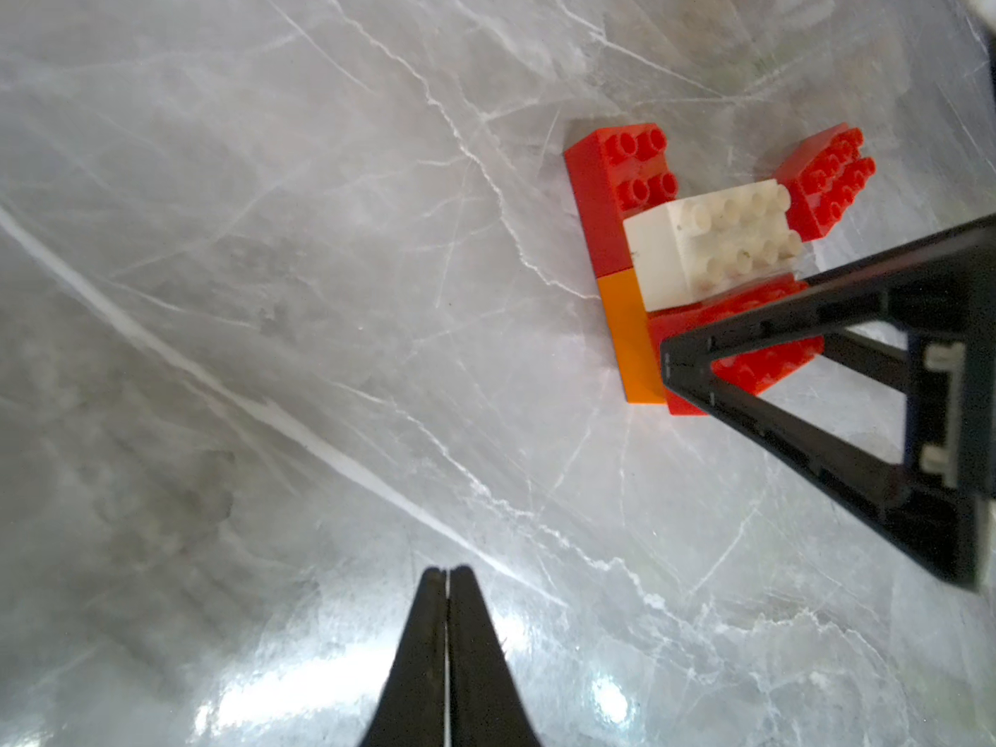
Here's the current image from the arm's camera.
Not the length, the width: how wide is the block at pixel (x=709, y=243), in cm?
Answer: 3.1 centimetres.
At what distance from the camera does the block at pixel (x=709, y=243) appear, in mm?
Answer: 160 millimetres.
